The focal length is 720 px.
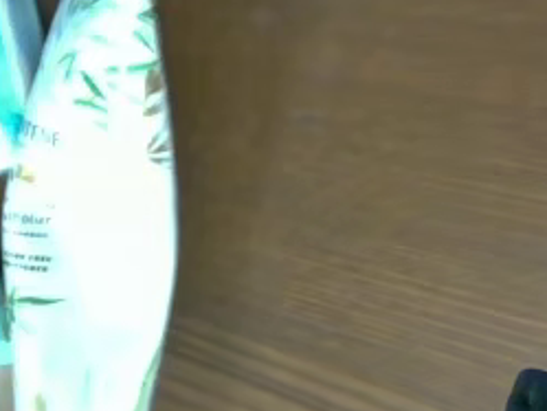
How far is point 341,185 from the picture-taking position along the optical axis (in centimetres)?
25.2

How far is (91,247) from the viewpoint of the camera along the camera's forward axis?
0.246 m

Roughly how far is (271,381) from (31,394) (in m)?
0.089

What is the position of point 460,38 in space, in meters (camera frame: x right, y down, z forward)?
(0.056, -0.052, 0.230)

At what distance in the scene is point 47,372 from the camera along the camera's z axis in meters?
0.254

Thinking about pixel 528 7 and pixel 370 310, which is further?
pixel 370 310

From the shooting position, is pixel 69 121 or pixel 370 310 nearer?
pixel 69 121

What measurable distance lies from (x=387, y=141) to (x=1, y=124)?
0.465 ft

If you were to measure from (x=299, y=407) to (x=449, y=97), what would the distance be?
12.3 cm

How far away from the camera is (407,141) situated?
24.2cm

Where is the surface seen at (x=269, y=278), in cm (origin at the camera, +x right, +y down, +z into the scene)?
(-0.3, 2.6, 26.8)

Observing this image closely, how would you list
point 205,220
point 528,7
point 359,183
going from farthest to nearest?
point 205,220 → point 359,183 → point 528,7

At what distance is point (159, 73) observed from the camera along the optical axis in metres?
0.230

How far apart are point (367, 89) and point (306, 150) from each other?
0.030 m

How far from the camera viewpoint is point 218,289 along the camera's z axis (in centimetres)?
27.6

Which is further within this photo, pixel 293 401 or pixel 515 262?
pixel 293 401

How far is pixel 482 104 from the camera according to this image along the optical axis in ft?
0.761

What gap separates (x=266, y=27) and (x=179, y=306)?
0.113m

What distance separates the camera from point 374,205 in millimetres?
250

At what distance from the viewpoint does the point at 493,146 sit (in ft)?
0.766

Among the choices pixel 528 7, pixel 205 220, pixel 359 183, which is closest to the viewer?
pixel 528 7

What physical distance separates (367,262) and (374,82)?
0.200ft

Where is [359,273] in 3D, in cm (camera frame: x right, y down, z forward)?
(2.8, 2.3, 25.6)
